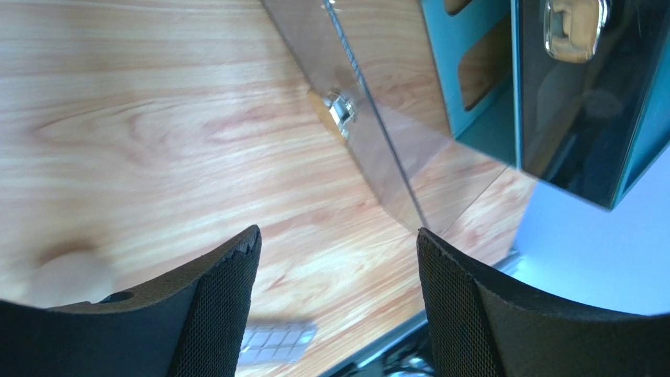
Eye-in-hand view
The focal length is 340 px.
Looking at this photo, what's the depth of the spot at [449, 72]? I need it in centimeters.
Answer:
Estimated at 31.6cm.
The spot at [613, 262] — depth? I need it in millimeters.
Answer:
I'd say 600mm.
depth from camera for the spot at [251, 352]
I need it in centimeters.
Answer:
That's 32.3cm.
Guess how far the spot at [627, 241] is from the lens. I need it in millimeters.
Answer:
Looks like 572mm.
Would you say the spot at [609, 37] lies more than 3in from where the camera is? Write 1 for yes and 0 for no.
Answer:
1
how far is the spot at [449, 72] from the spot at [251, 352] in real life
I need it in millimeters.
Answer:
It comes to 325mm.
